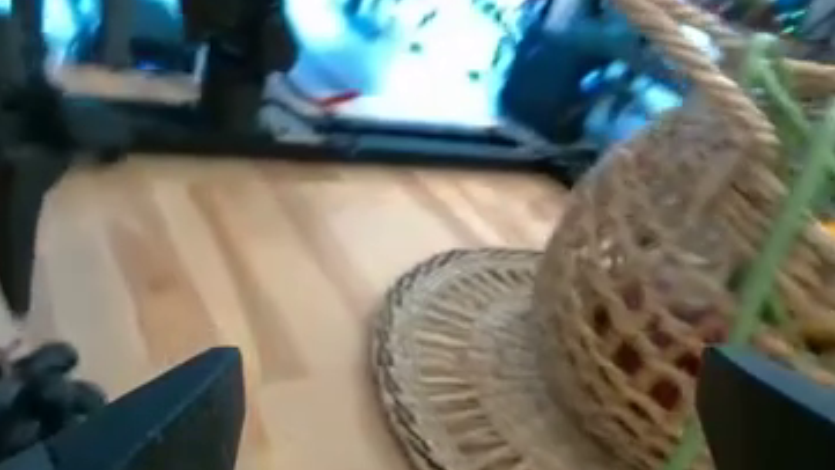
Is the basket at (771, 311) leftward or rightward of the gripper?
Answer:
Right
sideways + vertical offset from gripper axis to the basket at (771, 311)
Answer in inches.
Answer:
Right by 5.3 inches, then down by 2.9 inches
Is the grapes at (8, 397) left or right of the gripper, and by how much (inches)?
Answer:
Left by 7.1 inches
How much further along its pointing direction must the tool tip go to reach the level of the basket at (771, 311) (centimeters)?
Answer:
19.6 centimeters
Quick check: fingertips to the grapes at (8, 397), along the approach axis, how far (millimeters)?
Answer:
169 millimeters
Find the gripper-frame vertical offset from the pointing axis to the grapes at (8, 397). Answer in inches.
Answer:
Down by 4.0 inches
